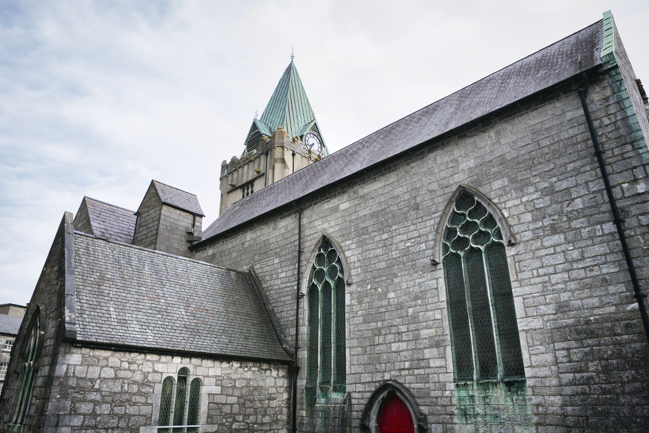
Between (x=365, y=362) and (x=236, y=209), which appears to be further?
(x=236, y=209)

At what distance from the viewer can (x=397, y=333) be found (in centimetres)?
1062

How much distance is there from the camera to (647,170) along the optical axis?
7953 millimetres

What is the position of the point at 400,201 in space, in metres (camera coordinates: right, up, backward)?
(1.91, 0.38, -11.79)

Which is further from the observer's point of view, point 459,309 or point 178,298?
point 178,298

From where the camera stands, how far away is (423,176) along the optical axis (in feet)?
37.8

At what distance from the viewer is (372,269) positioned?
38.6 feet

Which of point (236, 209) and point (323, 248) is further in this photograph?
point (236, 209)

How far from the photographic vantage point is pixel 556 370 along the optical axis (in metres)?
8.09

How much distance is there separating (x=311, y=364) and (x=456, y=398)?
15.3 feet

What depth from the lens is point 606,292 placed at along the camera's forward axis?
7887 millimetres

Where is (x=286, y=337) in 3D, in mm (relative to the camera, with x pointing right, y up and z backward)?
(-1101, -3531, -13719)

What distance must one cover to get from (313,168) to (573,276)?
1063 cm

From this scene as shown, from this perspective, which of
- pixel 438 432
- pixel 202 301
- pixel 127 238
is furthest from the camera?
pixel 127 238

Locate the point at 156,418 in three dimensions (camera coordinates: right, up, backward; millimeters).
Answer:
(-3668, -4413, -10242)

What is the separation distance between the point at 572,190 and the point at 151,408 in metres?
9.72

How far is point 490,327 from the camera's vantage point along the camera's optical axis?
30.9 feet

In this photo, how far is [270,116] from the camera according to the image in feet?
131

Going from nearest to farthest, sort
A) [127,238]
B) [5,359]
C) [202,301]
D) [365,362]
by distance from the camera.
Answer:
1. [365,362]
2. [202,301]
3. [127,238]
4. [5,359]

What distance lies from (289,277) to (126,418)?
19.4 ft

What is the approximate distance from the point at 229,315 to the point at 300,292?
6.96 feet

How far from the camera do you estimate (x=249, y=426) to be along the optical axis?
11.7 m

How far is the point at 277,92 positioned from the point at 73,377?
35379 millimetres
